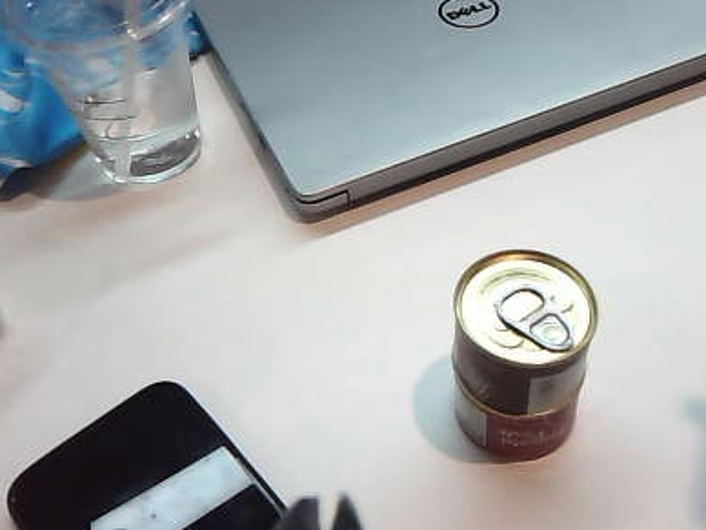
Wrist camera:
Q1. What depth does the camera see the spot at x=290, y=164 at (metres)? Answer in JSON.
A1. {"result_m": 0.445}

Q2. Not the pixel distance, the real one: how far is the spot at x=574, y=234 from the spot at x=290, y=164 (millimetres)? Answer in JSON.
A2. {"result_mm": 155}

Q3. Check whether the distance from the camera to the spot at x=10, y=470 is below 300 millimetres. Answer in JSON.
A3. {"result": false}

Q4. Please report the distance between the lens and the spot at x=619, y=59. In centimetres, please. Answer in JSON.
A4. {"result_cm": 48.0}

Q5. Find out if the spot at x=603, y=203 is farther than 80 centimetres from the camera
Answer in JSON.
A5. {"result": false}

